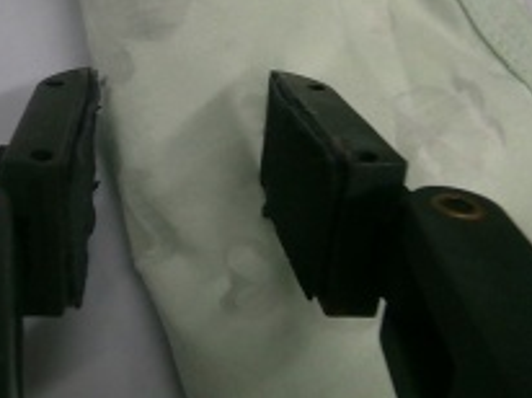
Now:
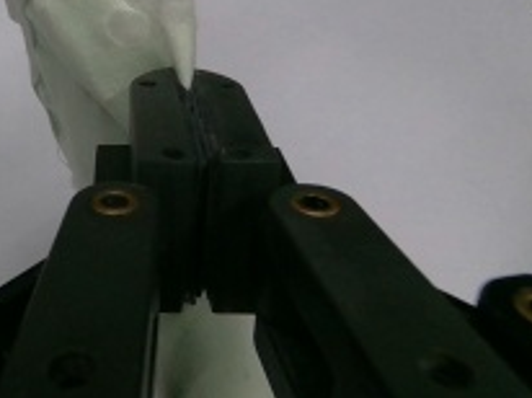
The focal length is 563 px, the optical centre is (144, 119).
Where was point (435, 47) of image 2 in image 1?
out of view
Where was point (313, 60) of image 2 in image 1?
out of view
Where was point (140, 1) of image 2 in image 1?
moved
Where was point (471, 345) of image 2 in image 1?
on the gripper
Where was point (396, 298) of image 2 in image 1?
on the gripper
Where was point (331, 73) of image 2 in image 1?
out of view
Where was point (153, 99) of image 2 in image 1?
on the gripper
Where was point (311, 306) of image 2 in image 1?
on the gripper
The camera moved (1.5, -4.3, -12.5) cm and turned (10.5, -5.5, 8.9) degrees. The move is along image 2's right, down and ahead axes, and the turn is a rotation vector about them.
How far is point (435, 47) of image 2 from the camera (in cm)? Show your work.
In image 1: out of view, so can't triangulate
Depth by eye ≈ 33.5 cm
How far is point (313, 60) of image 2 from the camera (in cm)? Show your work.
In image 1: out of view, so can't triangulate
Depth by eye ≈ 31.5 cm
